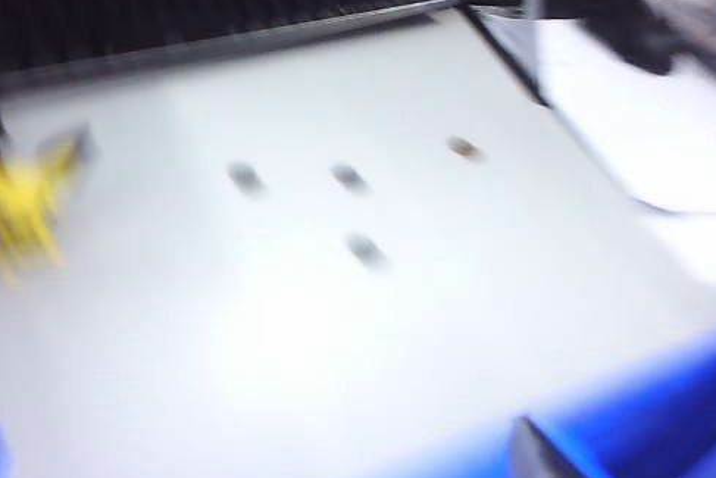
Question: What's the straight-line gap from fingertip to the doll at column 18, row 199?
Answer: 10.4 in, roughly.

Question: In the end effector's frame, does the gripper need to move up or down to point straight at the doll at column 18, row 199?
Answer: Shift down.

